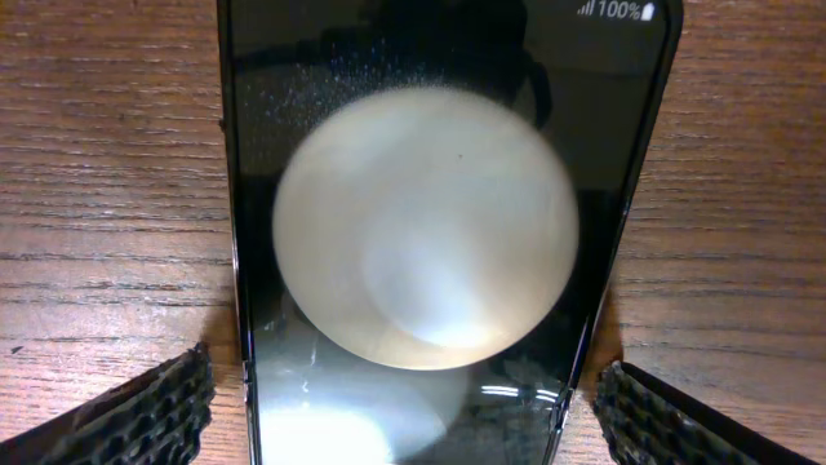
In the wrist camera view, aligning the jaws with the phone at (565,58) takes a move of 0.03 m right and 0.07 m up.
